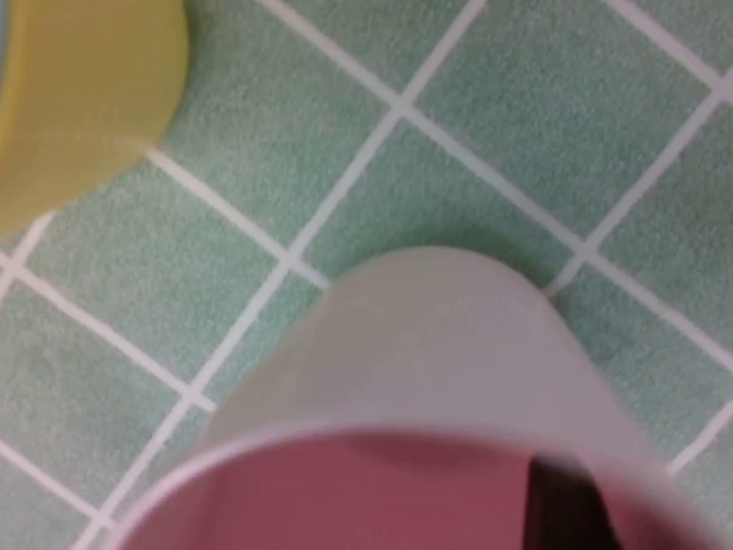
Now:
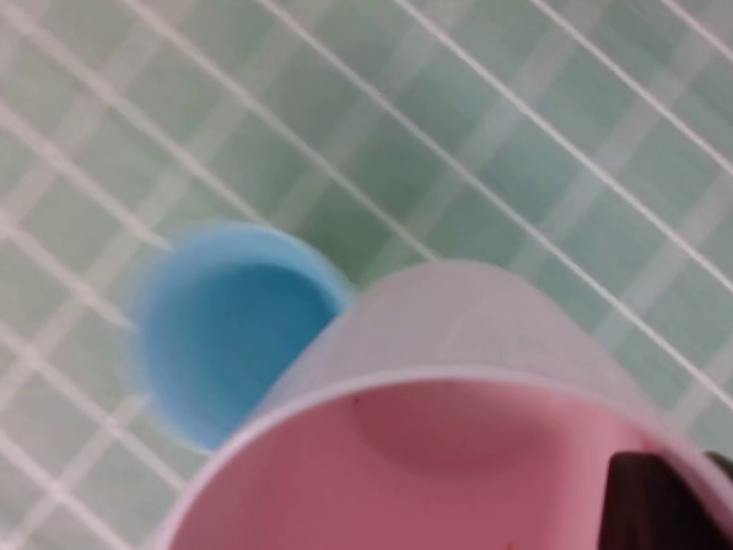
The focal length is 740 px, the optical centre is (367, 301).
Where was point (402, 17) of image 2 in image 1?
out of view
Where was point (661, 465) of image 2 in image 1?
on the gripper
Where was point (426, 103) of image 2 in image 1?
out of view
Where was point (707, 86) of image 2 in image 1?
out of view
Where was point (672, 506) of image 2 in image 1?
on the gripper
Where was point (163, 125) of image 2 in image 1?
out of view
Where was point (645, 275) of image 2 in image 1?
out of view
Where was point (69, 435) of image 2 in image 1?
out of view
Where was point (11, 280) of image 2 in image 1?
out of view
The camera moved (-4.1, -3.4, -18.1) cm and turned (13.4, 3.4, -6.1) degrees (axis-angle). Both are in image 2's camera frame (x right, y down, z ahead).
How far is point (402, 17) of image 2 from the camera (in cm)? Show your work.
Same point in image 1: out of view, so can't triangulate
Estimated depth ≈ 35.8 cm
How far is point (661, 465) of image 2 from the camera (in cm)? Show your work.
Same point in image 1: it moves with the camera, so can't triangulate
Estimated depth ≈ 10.6 cm
